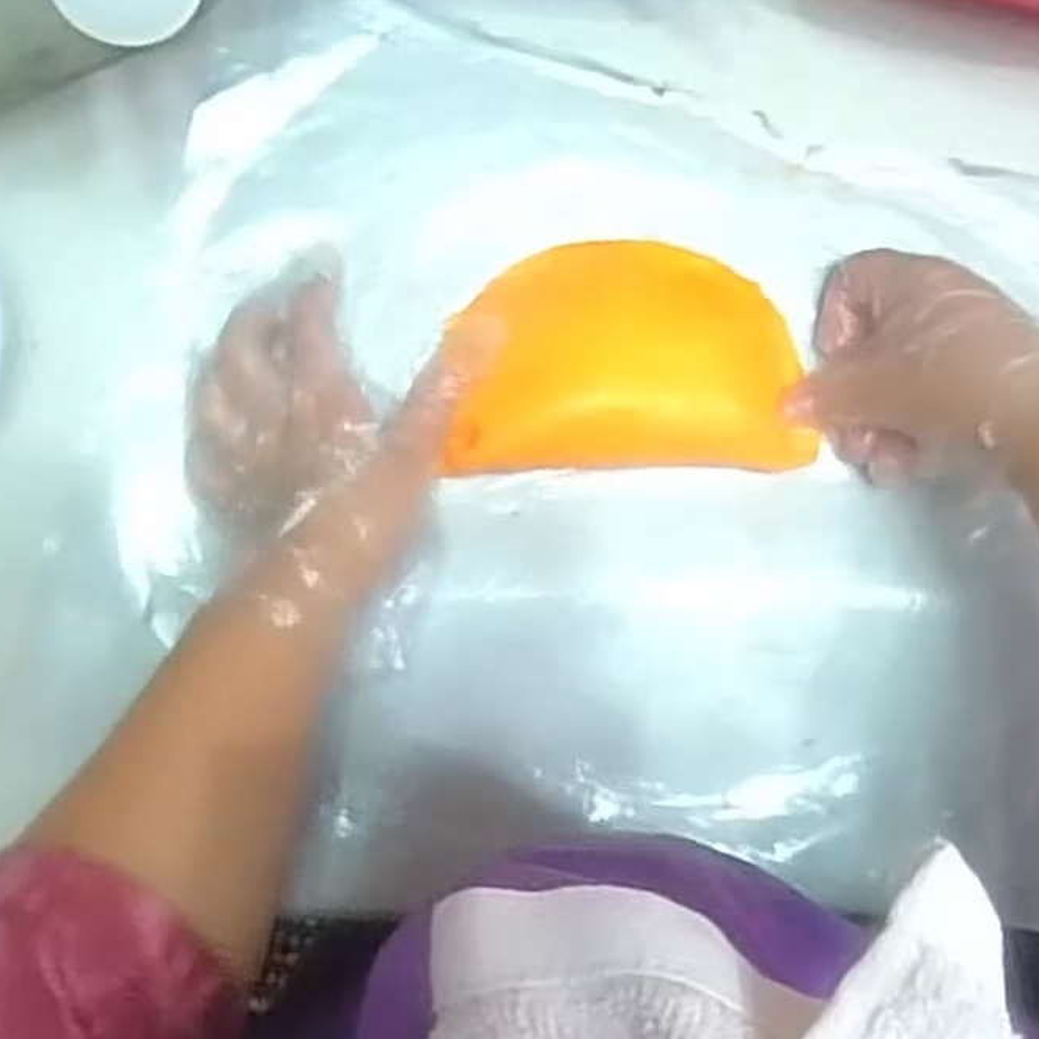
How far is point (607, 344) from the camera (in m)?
0.47
